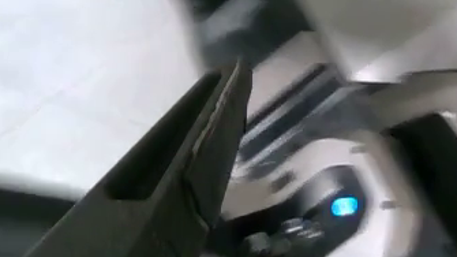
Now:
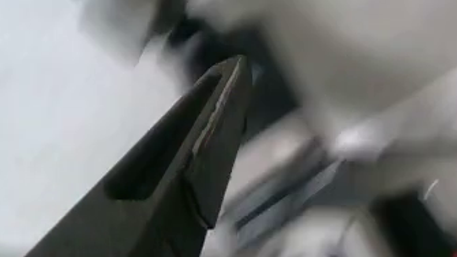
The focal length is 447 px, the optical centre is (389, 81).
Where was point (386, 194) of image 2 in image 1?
[403, 117]
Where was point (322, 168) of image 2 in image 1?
[338, 88]
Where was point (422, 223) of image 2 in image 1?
[442, 149]
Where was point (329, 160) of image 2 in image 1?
[345, 80]
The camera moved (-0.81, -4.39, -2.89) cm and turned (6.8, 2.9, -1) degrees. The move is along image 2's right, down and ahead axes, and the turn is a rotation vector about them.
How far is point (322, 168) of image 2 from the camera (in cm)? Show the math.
Match in image 1: (338, 88)
Lens distortion: small
Corrected for the turn = (338, 88) rotated by (-6.8, -2.9, 1) degrees = (314, 141)
Disparity in y = 141 - 168 = -27 px
Pixels from centre = 141 - 81 = 60 px
Depth = (focal length * move down - pixels from centre * move ahead) / disparity = (447 * (-4.39) - 60 * (-2.89)) / (-27) = (-1962.33 - (-173.4)) / (-27) = -1788.93 / (-27) = 66.3 cm
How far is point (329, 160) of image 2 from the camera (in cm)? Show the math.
Match in image 1: (345, 80)
Lens distortion: small
Corrected for the turn = (345, 80) rotated by (-6.8, -2.9, 1) degrees = (321, 132)
Disparity in y = 132 - 160 = -28 px
Pixels from centre = 132 - 81 = 51 px
Depth = (focal length * move down - pixels from centre * move ahead) / disparity = (447 * (-4.39) - 51 * (-2.89)) / (-28) = (-1962.33 - (-147.39)) / (-28) = -1814.94 / (-28) = 64.8 cm
